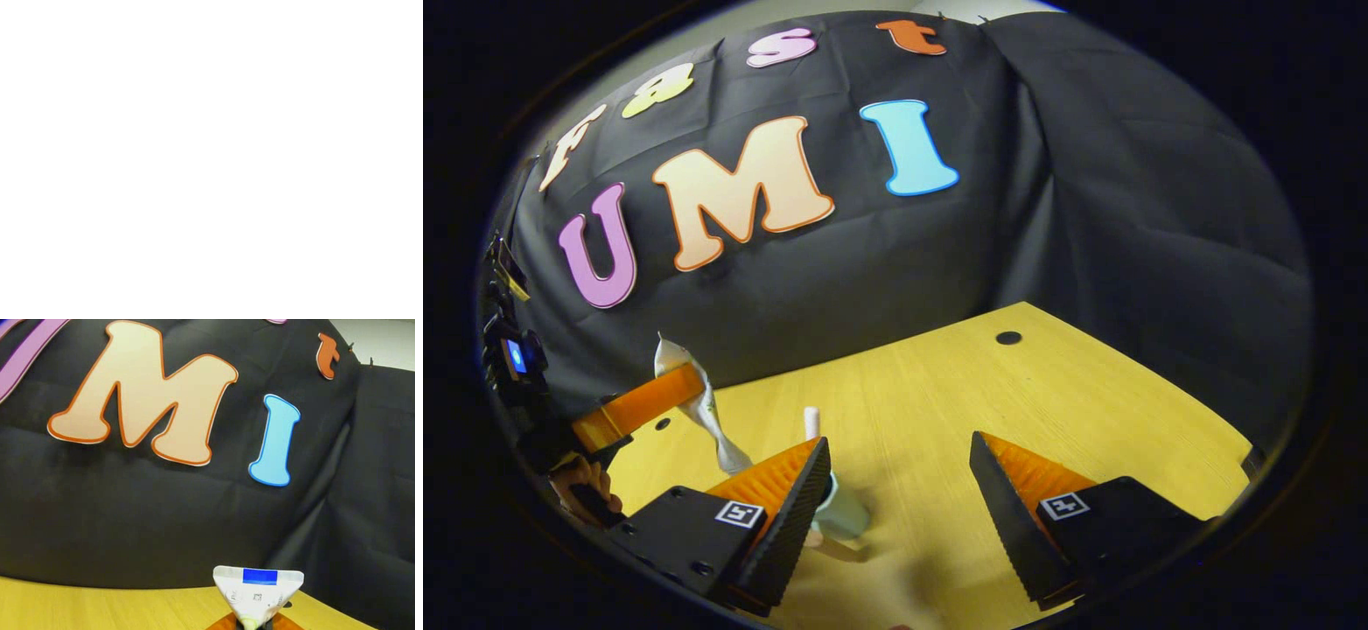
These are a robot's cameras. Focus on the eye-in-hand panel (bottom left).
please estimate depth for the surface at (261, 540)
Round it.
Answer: 25 inches
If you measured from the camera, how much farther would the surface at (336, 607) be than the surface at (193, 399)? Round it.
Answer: 6 inches
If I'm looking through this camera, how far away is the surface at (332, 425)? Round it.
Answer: 28 inches
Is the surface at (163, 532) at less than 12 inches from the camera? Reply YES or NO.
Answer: NO
